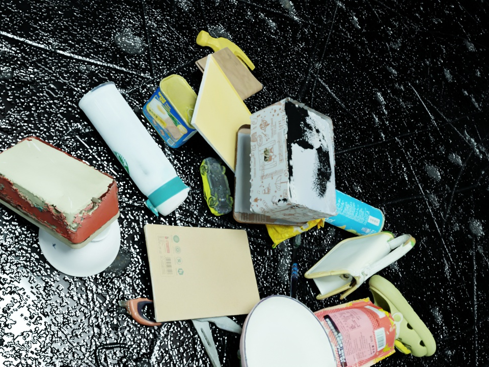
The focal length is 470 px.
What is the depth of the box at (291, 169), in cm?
79.3
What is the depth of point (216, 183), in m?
0.806
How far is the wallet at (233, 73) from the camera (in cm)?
91.7
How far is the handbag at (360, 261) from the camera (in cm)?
84.6
